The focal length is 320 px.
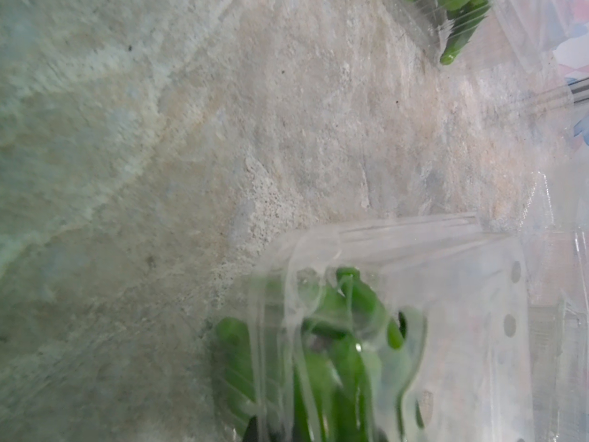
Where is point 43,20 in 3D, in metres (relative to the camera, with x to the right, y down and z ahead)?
(-0.074, -0.055, 0.092)

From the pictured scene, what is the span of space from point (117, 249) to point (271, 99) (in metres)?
0.090

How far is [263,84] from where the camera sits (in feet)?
0.473

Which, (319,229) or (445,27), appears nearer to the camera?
(319,229)

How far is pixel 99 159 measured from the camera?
0.098 metres

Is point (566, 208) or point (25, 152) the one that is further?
point (566, 208)

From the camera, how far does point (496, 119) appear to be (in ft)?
1.106

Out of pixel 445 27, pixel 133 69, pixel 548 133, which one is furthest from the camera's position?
pixel 548 133

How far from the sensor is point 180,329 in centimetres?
10.9

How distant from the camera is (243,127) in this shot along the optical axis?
13.5 centimetres

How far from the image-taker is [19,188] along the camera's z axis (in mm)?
83

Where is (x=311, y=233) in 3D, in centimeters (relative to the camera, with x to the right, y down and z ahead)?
(0.8, 0.7, 15.6)

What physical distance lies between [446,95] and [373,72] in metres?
0.094

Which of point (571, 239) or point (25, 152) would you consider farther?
point (571, 239)

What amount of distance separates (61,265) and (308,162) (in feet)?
0.363

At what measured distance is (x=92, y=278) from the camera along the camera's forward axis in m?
0.093

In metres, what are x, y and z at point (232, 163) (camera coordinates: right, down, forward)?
(-0.026, -0.022, 0.130)

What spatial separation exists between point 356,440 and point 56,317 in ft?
0.300

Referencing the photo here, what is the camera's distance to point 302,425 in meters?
0.080

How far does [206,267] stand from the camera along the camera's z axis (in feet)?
0.386

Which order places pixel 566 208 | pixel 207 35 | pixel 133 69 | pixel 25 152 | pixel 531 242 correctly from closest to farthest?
pixel 25 152 → pixel 133 69 → pixel 207 35 → pixel 531 242 → pixel 566 208

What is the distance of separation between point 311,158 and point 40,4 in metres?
0.111

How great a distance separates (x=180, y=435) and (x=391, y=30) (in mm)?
240
